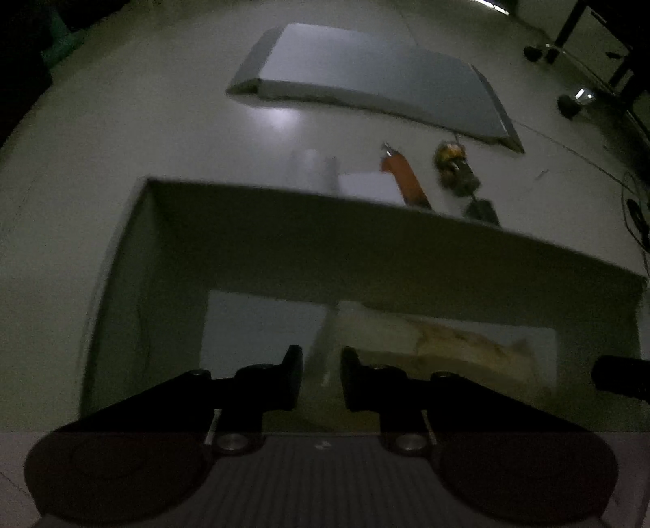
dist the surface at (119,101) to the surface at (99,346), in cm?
40 centimetres
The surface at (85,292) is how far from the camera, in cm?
20 centimetres
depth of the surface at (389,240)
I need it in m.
0.14 metres
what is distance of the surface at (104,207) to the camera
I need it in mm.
233 millimetres
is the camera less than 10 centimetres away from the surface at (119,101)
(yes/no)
No
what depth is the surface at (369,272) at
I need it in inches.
7 inches
